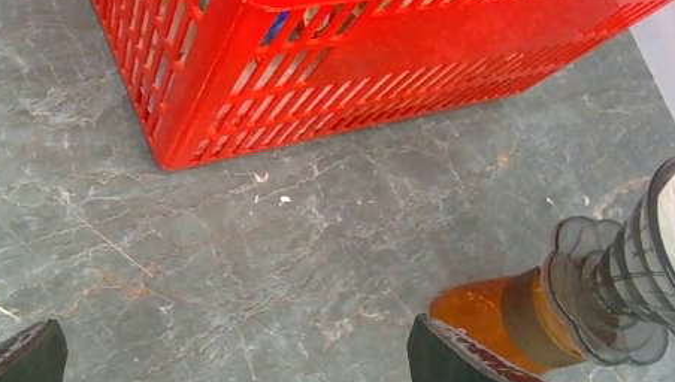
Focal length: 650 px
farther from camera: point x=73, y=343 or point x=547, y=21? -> point x=547, y=21
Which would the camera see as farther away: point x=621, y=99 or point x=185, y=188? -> point x=621, y=99
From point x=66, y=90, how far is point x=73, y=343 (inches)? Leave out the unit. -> 7.2
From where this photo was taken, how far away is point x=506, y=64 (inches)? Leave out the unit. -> 20.9
